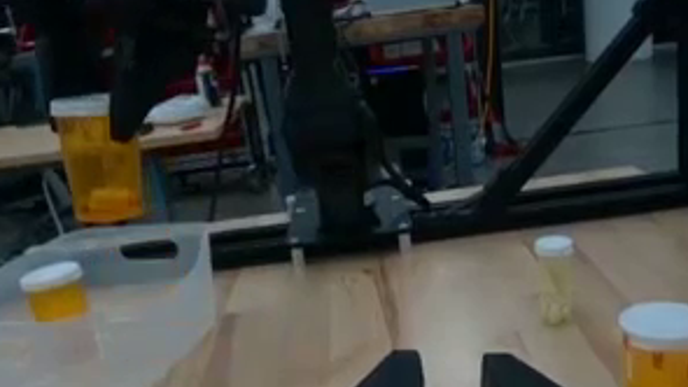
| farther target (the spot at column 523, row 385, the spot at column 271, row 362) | the spot at column 271, row 362 |
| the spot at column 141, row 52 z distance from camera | 41cm |
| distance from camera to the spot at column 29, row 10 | 44cm |
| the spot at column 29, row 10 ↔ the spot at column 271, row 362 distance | 28cm |
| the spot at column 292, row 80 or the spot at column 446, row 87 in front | the spot at column 292, row 80 |
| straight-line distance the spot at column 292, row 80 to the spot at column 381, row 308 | 23cm |
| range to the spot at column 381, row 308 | 62cm |
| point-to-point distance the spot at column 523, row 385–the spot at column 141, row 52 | 36cm |
